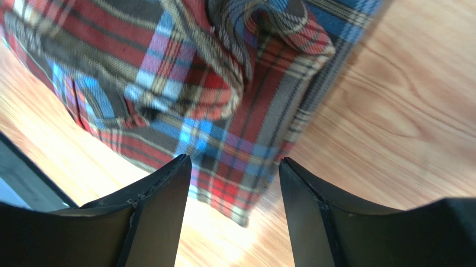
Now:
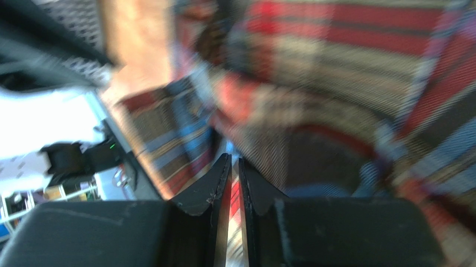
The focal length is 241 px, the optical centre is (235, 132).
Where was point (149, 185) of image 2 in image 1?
[8, 148]
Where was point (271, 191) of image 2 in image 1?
on the gripper
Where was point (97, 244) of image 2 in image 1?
on the gripper
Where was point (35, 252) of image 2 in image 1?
on the gripper
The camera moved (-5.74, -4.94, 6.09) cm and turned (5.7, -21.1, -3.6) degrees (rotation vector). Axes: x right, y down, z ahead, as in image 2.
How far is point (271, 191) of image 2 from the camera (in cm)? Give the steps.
Same point in image 1: it moves with the camera, so can't triangulate
Depth: about 8.7 cm
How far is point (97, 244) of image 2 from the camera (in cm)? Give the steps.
Same point in image 1: it moves with the camera, so can't triangulate
Depth: about 3.1 cm
